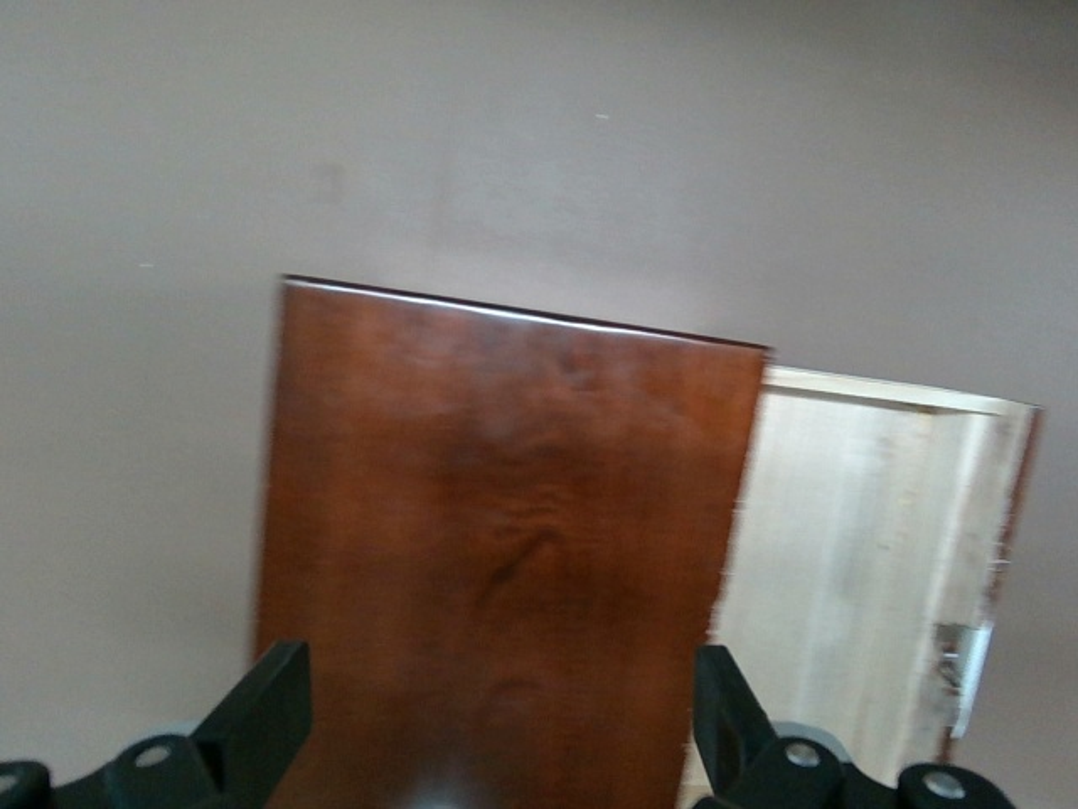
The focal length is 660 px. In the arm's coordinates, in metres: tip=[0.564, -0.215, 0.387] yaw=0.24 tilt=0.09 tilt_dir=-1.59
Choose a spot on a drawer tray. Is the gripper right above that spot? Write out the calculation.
Drawer tray: at (858, 572)
Spot straight below the gripper: (533, 467)
Offset right in the image ≈ 0.221 m
Offset up in the image ≈ -0.107 m
Image right, in the arm's axes = (cos(yaw), sin(yaw)) = (cos(0.24), sin(0.24)) = (0.971, 0.238)
Image up, in the arm's axes = (-sin(yaw), cos(yaw)) = (-0.238, 0.971)
Move = offset right × image right + offset up × image up = 0.221 × (0.971, 0.238) + (-0.107) × (-0.238, 0.971) = (0.240, -0.051) m
New position = tip + move = (0.564, -0.215) + (0.240, -0.051) = (0.804, -0.266) m
Length of the move = √(0.240² + (-0.051)²) = 0.245 m
Lined up (within 0.02 m)? 0.245 ≥ 0.02, so no
